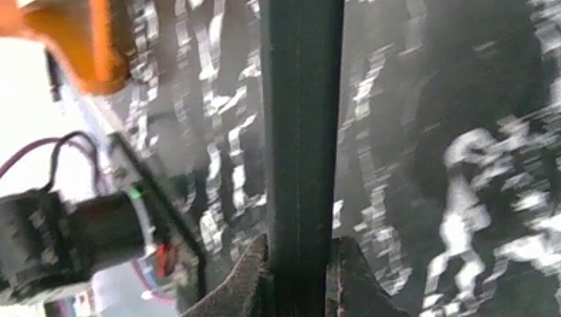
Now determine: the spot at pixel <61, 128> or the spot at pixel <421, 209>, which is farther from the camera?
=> the spot at pixel <61, 128>
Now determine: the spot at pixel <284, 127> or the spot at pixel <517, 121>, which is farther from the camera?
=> the spot at pixel <517, 121>
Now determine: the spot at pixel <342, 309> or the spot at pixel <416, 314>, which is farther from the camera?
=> the spot at pixel <416, 314>
